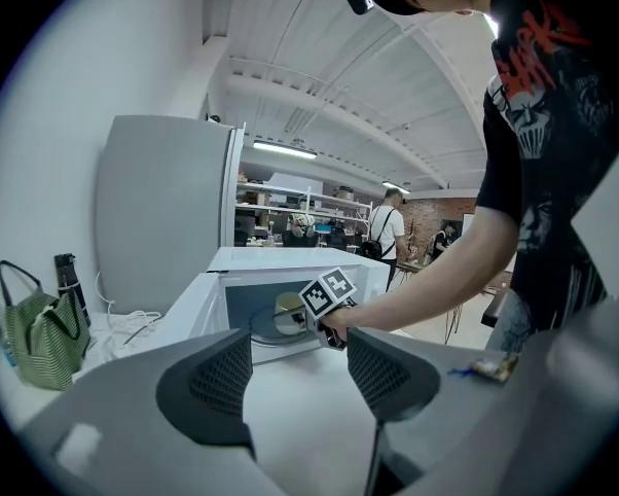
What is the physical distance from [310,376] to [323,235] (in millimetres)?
3066

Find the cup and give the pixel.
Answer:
(285, 312)

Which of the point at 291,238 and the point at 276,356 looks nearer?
the point at 276,356

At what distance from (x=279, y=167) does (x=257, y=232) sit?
5.984 feet

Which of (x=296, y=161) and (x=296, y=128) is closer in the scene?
(x=296, y=128)

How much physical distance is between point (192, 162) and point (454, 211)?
209.70 inches

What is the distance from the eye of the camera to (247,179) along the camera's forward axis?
3.01m

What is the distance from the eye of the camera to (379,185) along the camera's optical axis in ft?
15.72

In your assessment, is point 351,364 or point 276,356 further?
point 276,356

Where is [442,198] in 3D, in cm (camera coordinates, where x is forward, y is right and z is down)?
(357.0, 388.6, -149.2)

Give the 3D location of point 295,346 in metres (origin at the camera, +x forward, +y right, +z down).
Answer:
(0.362, -0.038, 0.256)

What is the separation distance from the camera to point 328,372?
31.9 centimetres

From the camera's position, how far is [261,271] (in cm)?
29.1

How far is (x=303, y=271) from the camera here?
330 mm

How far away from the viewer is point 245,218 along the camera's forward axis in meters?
2.79

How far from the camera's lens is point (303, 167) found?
3.90 meters

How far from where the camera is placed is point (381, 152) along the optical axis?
3.05 m

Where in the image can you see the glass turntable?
(260, 328)

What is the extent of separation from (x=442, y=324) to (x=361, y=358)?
8.413 ft
